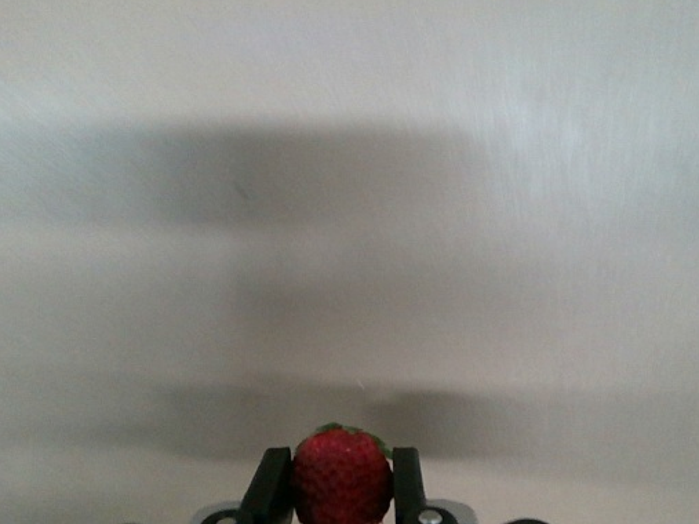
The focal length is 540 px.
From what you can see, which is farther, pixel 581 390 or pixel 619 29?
pixel 581 390

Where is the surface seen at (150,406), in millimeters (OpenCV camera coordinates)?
(-73, 53, 197)

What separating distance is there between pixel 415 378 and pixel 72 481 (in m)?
0.140

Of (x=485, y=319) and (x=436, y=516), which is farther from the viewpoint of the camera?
(x=485, y=319)

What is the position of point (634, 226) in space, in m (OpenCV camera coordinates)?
(0.092, -0.011, 0.167)

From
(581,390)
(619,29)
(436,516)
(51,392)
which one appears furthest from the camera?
(51,392)

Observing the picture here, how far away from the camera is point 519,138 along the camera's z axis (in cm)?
16.6

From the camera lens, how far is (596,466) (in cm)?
18.4

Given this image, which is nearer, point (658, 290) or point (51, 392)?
point (658, 290)

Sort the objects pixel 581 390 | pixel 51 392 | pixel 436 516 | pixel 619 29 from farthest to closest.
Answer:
pixel 51 392 > pixel 581 390 > pixel 619 29 > pixel 436 516

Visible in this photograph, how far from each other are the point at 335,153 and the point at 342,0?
0.045 meters

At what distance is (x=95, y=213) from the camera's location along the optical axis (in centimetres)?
18.5

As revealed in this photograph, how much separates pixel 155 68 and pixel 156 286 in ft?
0.234

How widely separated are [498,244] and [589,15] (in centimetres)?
7.3

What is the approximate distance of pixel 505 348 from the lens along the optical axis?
0.179 metres

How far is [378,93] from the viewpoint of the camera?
0.551 feet

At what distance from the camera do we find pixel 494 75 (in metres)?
0.163

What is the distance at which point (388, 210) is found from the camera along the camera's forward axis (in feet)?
0.573

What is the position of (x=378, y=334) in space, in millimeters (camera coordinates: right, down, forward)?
(10, 25, 183)

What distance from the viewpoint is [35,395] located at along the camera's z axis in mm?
201

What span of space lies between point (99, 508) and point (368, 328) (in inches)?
5.11

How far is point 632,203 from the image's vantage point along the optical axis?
166mm

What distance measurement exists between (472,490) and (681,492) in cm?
7.5
